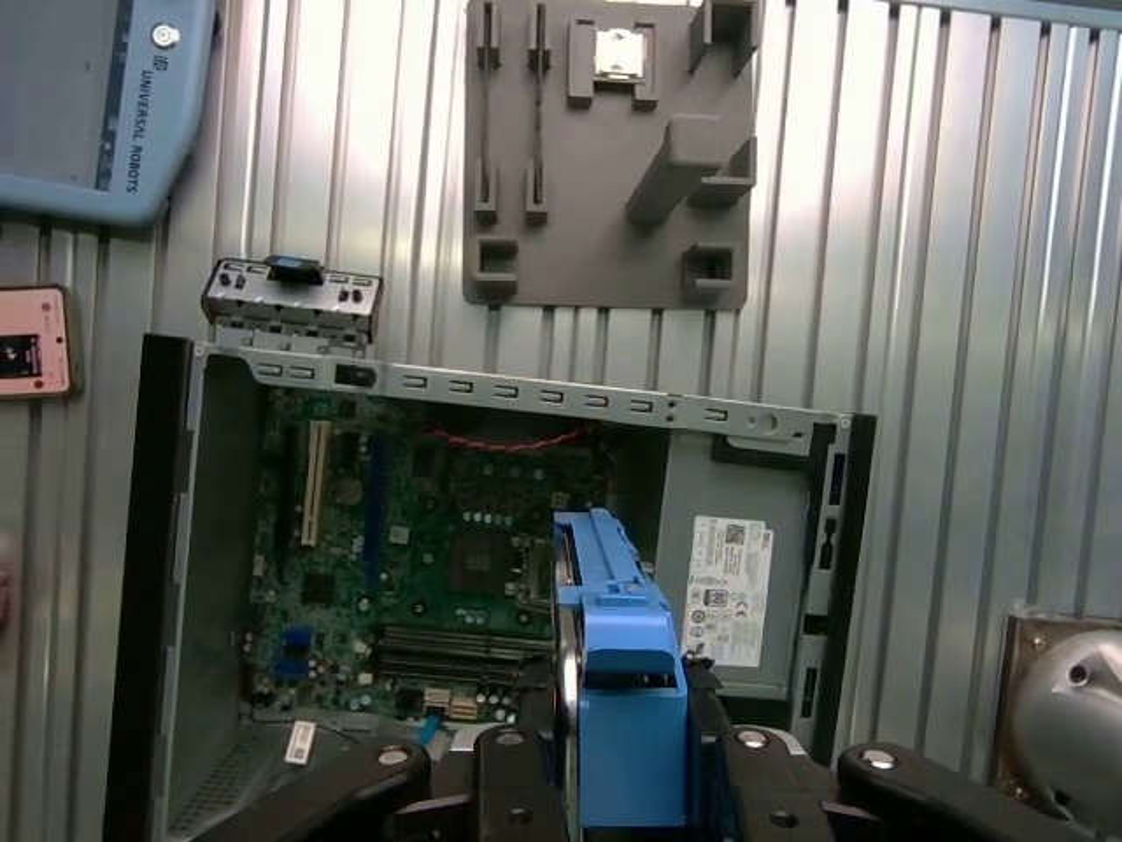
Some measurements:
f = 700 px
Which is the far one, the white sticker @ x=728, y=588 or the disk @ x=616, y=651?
white sticker
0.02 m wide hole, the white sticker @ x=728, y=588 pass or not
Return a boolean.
false
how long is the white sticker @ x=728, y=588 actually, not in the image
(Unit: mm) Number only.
77
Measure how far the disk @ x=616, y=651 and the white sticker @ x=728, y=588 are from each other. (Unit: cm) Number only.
24.3
